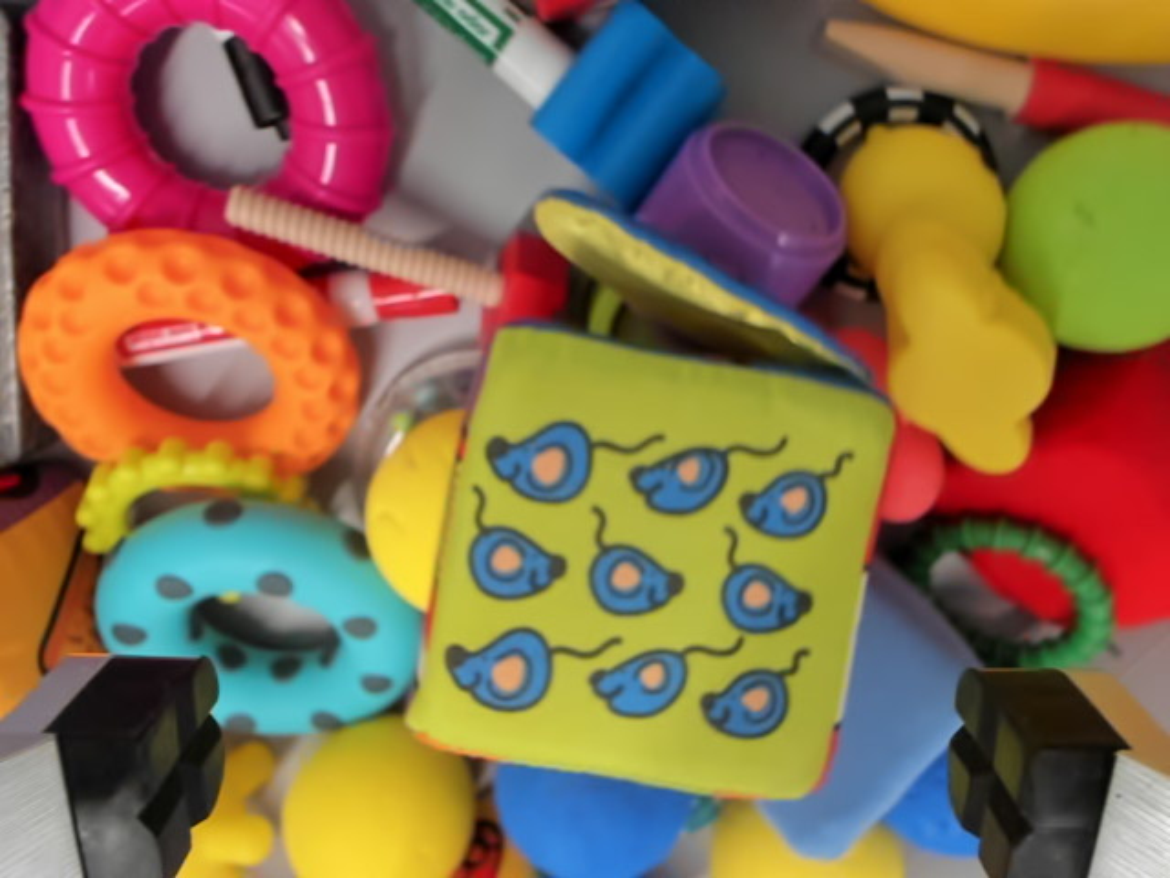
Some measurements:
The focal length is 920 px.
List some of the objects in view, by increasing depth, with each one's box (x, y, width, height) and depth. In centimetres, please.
1. yellow rubber toy: [841, 126, 216, 348], 22.0 cm
2. purple cup: [638, 123, 208, 184], 23.3 cm
3. green ball: [1002, 124, 168, 227], 23.4 cm
4. pink ring: [24, 0, 369, 236], 23.9 cm
5. blue block: [532, 0, 192, 209], 24.0 cm
6. orange textured ring: [18, 230, 342, 244], 24.2 cm
7. wooden stick: [227, 187, 278, 120], 24.2 cm
8. yellow ball: [841, 126, 166, 147], 24.6 cm
9. yellow rubber toy: [366, 410, 98, 201], 25.0 cm
10. wooden stick: [824, 20, 211, 97], 25.1 cm
11. blue block: [762, 562, 216, 298], 25.1 cm
12. blue ball: [495, 765, 200, 113], 26.6 cm
13. yellow rubber toy: [77, 439, 230, 115], 27.0 cm
14. green ring: [905, 518, 210, 150], 27.7 cm
15. blue ball: [885, 752, 95, 106], 28.6 cm
16. yellow rubber toy: [282, 715, 193, 163], 28.7 cm
17. yellow rubber toy: [177, 743, 97, 135], 29.4 cm
18. turquoise spotted ring: [95, 499, 327, 236], 31.6 cm

